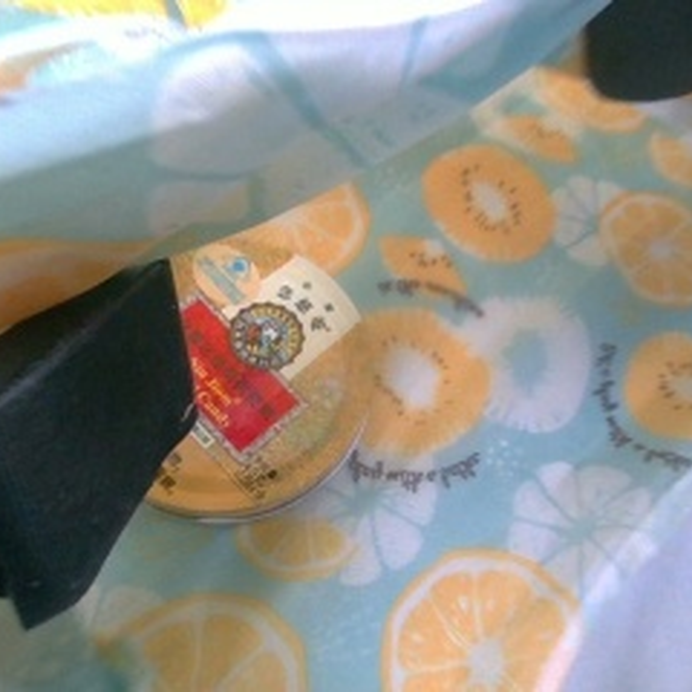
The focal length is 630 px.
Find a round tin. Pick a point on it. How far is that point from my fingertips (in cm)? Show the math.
Where the fingertips would meet: at (460, 319), depth ≈ 10.8 cm
Round tin: at (272, 327), depth ≈ 15.6 cm
Forward = object depth − fingertip depth = 15.6 − 10.8 = 4.8 cm
Right of the fingertips ≈ -4.5 cm
Down from the fingertips ≈ 0.0 cm
Total distance = √(forward² + right² + down²) = √(4.8² + (-4.5)² + 0.0²) = 6.6 cm
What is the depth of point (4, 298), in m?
0.07
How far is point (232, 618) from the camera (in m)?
0.14
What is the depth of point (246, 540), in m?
0.15
